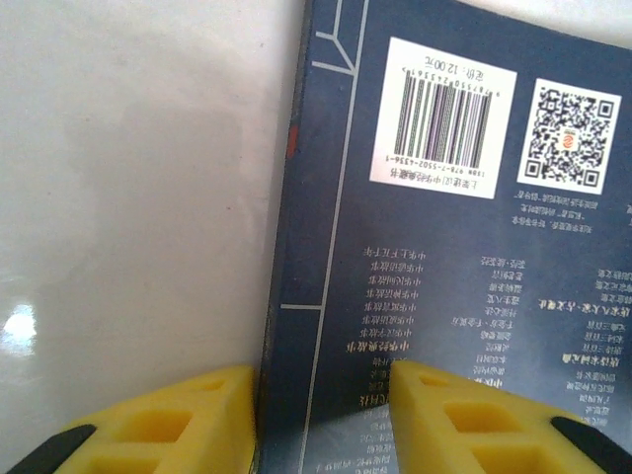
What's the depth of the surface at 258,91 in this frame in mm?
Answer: 77 millimetres
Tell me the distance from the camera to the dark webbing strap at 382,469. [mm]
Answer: The camera can't see the dark webbing strap from here.
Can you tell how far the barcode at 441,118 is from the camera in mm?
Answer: 84 millimetres
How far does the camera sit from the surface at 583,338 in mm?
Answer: 102 millimetres
